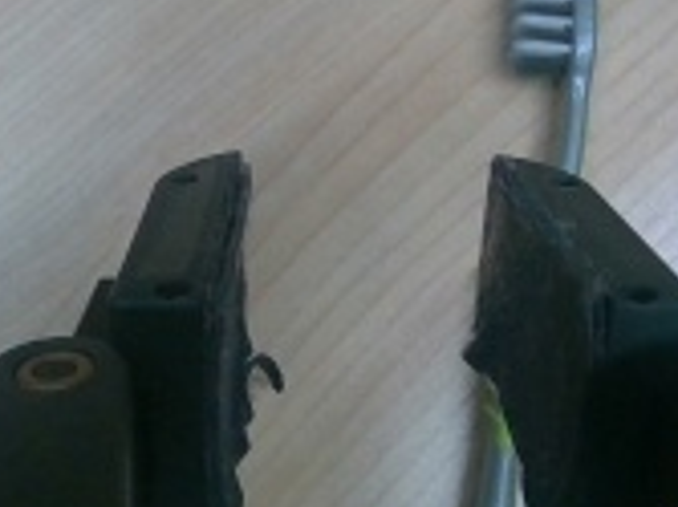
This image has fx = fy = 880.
Query: How far is the surface at (42, 415) from where the picture was taken in cm?
Result: 7 cm.
Query: 5 cm — is the surface at (164, 314) closer than that to the camera?
Result: Nope.
Query: Which is farther from the spot the photo was taken from, the surface at (675, 241) or the surface at (554, 419)?
Result: The surface at (675, 241).
Query: How far off is the surface at (554, 419) from the surface at (326, 269) in cm?
Result: 10 cm.
